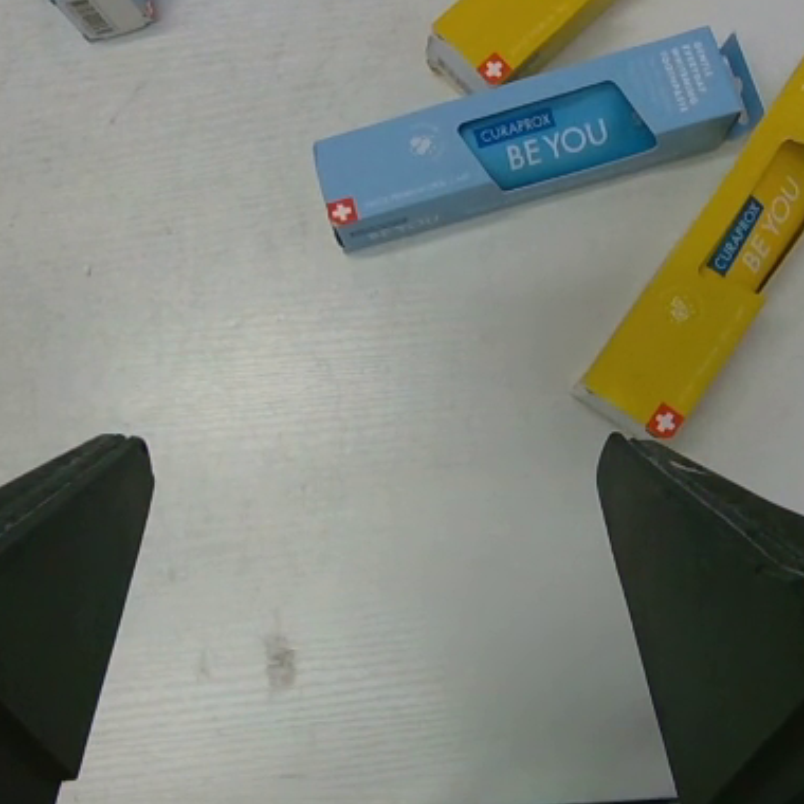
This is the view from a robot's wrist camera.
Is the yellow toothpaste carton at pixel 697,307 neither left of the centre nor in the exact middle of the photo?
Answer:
yes
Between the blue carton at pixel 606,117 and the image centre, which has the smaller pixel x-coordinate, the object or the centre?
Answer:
the centre
